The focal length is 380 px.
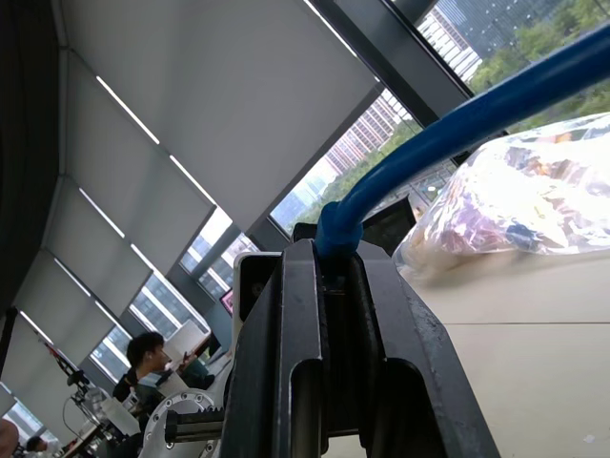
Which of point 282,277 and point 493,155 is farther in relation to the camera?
point 493,155

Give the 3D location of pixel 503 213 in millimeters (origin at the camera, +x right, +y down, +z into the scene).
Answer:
(251, -20, 459)

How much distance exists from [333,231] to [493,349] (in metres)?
0.364

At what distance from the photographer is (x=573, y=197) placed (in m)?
0.394

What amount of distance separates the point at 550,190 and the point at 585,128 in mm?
87

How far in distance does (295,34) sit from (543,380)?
159.7 centimetres

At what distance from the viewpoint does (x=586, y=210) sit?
0.374m

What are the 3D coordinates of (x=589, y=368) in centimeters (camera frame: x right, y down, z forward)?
(20.6, 9.9, 26.3)

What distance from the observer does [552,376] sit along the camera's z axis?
28.3cm

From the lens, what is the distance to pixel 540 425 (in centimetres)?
25.9

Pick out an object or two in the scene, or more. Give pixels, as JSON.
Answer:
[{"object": "cable", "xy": [449, 129]}]

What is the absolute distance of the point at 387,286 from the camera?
0.071m

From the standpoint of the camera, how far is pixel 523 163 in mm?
484

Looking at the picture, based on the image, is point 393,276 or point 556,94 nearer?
point 556,94

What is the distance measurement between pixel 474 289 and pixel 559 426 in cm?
22.6

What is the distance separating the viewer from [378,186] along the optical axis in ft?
0.216

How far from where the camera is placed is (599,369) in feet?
0.840

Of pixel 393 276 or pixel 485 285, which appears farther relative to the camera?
pixel 485 285
